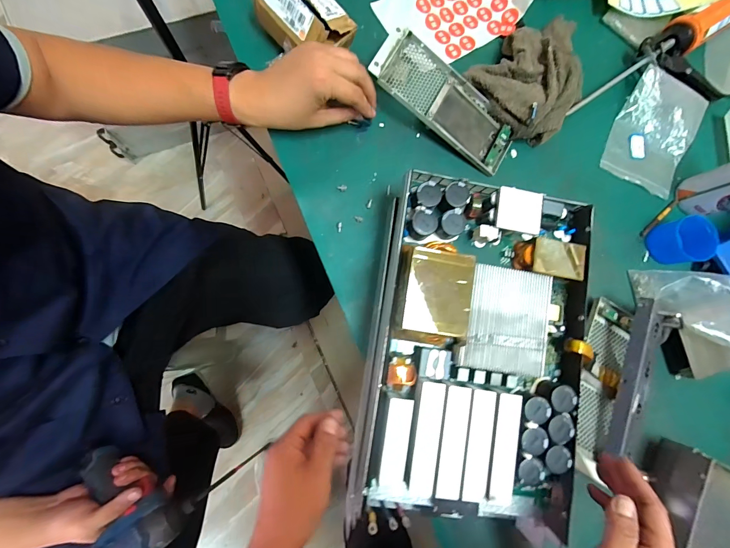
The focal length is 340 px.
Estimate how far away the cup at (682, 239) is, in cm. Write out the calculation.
Edge pixels: (644, 245), (718, 235)
Real span ≈ 10.7 cm
Apparent span = √((718 - 644)² + (245 - 235)²) = 75 px
Depth = focal length · real span / apparent span = 340 · 10.7 / 75 = 48.5 cm
